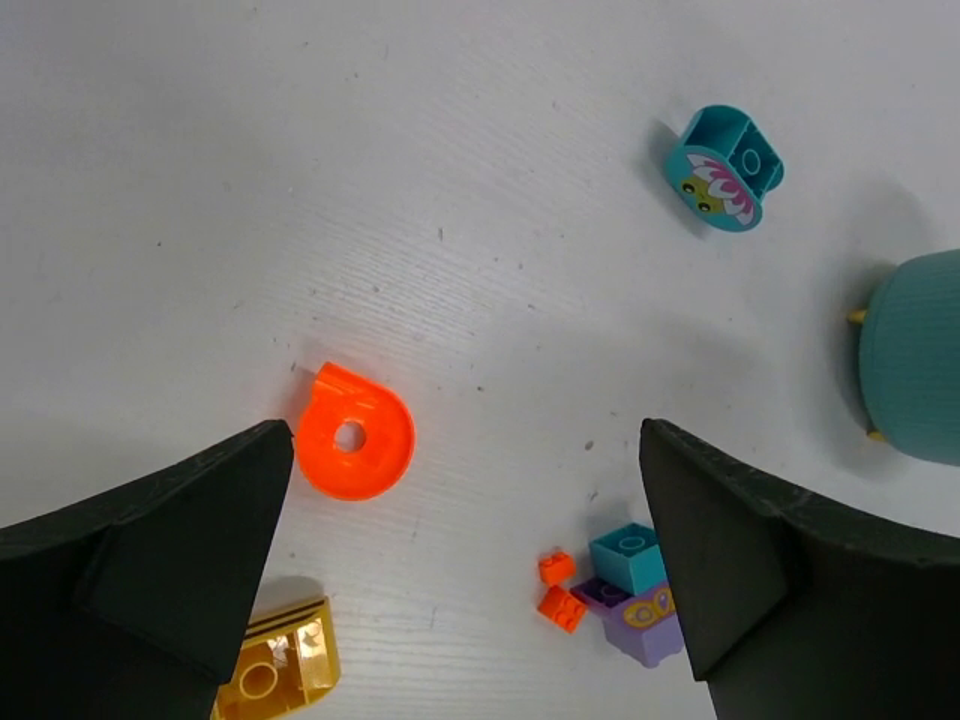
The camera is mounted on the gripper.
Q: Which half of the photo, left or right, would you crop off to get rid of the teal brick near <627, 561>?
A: Right
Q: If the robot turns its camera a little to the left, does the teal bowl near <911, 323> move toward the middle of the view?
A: No
